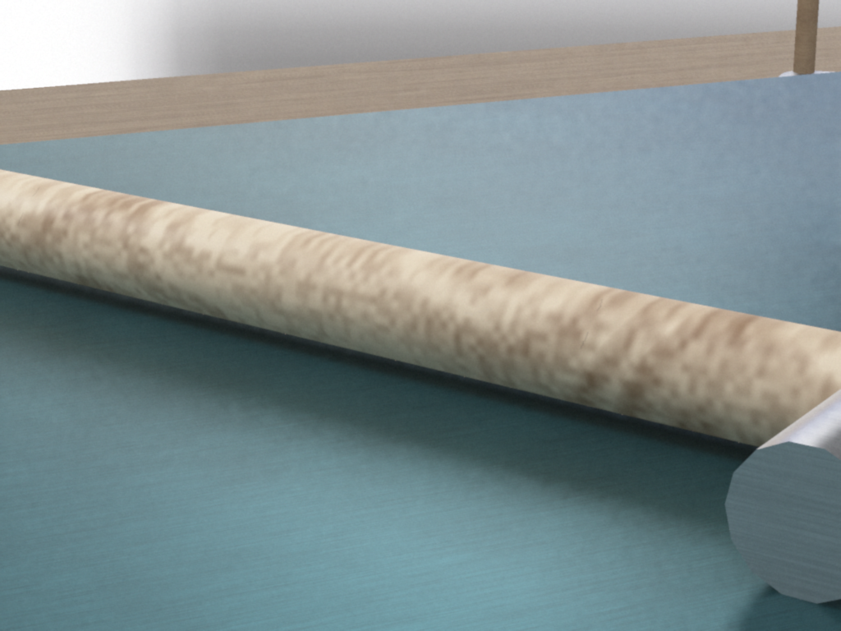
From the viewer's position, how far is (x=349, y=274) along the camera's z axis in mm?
375

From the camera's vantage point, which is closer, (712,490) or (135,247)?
(712,490)

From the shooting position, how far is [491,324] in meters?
0.352

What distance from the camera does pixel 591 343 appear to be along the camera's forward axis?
339 mm

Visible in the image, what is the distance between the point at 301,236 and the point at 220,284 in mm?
22

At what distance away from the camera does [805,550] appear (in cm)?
27.2

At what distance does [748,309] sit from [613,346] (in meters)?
0.093

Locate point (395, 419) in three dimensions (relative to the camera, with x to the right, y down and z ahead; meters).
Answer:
(-0.005, 0.021, 0.351)

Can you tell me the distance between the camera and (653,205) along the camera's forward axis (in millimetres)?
515

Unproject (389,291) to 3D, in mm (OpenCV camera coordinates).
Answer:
(-7, -5, 368)

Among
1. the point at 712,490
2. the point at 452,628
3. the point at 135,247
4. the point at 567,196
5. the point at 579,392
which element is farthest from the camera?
the point at 567,196

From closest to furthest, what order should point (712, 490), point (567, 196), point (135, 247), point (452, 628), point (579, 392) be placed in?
point (452, 628) → point (712, 490) → point (579, 392) → point (135, 247) → point (567, 196)

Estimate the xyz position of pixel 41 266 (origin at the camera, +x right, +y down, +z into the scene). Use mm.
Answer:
(-95, -12, 433)

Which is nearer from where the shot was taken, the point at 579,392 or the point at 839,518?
the point at 839,518

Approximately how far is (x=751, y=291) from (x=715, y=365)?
4.45 inches

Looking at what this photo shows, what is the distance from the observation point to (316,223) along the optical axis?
0.497 m

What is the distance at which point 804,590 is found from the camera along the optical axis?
0.274 meters

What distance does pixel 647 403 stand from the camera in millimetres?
335

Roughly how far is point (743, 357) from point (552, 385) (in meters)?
0.043

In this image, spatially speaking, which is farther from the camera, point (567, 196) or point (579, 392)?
point (567, 196)

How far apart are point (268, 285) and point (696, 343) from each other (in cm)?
10.5

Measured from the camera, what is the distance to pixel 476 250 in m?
0.470

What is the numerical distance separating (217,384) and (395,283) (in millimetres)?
44
